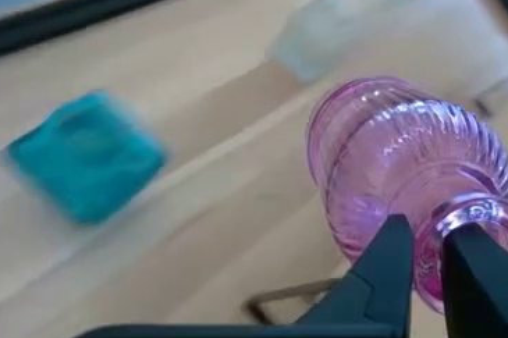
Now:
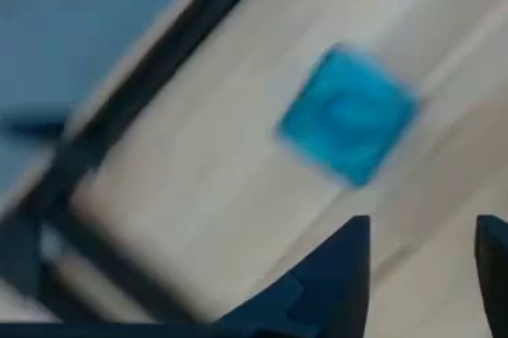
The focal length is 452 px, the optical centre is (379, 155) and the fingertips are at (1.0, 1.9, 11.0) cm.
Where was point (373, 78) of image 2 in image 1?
[119, 116]
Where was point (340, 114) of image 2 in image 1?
[80, 138]
